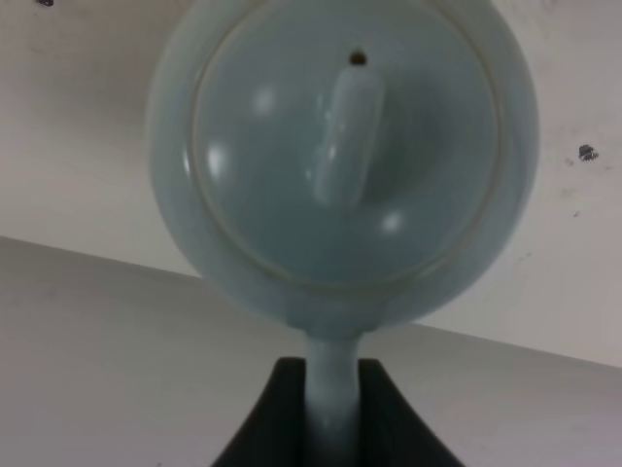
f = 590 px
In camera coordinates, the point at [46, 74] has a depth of 270 mm.
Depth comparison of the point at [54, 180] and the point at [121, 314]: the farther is the point at [121, 314].
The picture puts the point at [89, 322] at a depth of 423 mm.
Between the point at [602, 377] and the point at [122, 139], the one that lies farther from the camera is the point at [602, 377].
